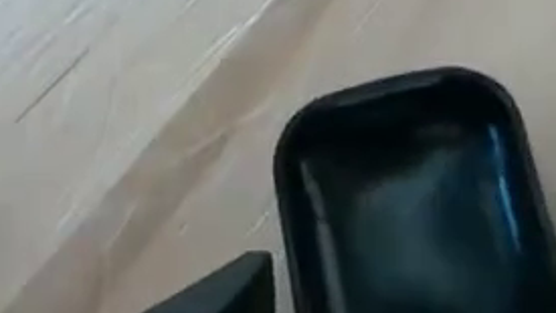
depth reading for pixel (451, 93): 10 cm.
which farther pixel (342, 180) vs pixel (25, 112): Pixel (25, 112).
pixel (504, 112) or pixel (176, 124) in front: Pixel (504, 112).
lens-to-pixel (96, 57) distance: 14 cm.
